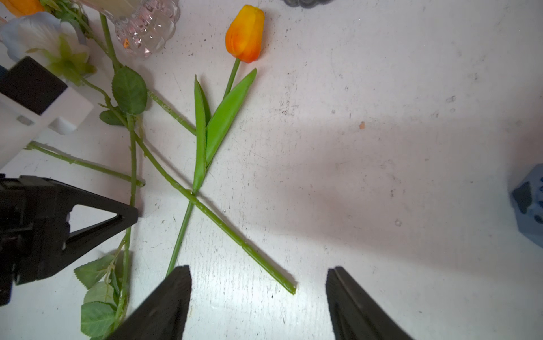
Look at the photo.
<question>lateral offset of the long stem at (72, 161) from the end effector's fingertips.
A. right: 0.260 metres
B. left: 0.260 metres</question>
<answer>B</answer>
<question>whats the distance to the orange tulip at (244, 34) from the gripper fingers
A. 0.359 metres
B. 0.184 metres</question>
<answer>B</answer>
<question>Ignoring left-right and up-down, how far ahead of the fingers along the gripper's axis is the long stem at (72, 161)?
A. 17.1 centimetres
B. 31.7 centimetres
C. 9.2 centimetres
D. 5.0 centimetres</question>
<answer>A</answer>
